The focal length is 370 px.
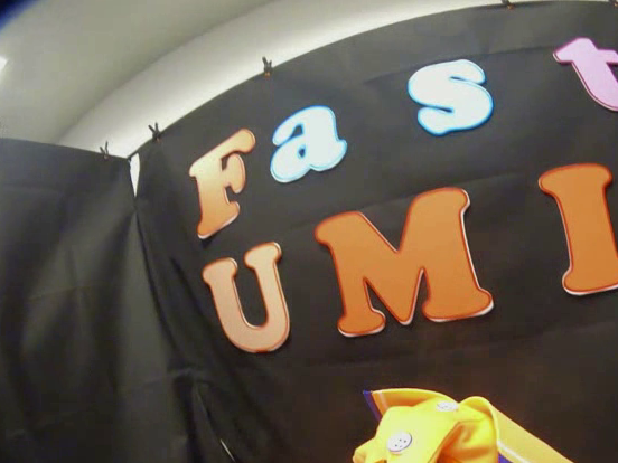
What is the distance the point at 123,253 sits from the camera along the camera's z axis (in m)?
1.293

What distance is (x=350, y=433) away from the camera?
2.758 ft

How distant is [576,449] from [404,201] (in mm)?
783

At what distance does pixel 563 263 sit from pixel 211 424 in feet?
4.156

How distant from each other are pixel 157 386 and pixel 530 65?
1.585 meters

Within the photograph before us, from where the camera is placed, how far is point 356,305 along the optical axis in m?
0.851

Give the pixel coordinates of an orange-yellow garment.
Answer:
[467,441]

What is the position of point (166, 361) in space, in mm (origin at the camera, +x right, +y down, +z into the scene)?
(-548, 494, 1195)

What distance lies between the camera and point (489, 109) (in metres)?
0.762

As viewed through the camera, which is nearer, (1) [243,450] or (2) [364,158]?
(2) [364,158]

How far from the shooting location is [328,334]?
2.936 feet

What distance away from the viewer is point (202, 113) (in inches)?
54.99

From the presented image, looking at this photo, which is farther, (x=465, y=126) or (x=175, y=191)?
(x=175, y=191)

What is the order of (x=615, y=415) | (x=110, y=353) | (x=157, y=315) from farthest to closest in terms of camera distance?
1. (x=157, y=315)
2. (x=110, y=353)
3. (x=615, y=415)

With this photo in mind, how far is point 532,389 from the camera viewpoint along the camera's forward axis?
1.947 ft

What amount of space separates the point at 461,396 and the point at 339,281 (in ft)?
1.409

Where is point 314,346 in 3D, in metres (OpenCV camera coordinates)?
(0.005, 0.340, 0.920)

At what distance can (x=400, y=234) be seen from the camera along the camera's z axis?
81.9cm
